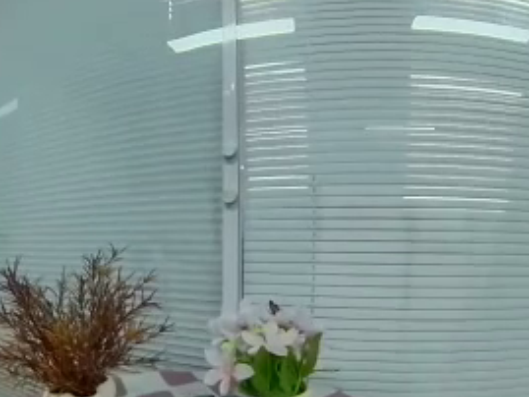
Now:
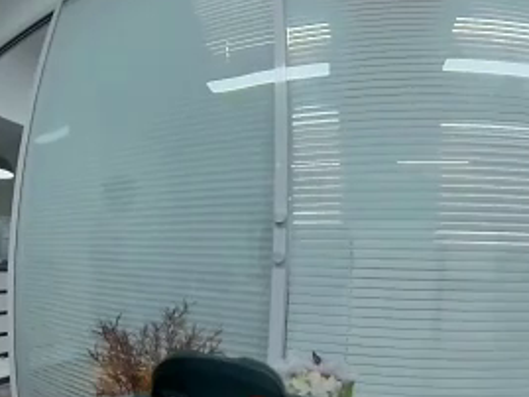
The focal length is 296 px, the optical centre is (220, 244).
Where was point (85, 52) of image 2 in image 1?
[23, 0]
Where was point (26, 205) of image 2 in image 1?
out of view
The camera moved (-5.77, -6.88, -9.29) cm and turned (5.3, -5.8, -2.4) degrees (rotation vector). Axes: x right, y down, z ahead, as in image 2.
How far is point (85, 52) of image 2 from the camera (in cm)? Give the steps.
Match in image 1: (23, 0)
Lens distortion: too large to triangulate
Estimated depth ≈ 110.3 cm
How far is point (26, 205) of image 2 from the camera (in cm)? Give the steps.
Match in image 1: out of view, so can't triangulate
Estimated depth ≈ 115.0 cm
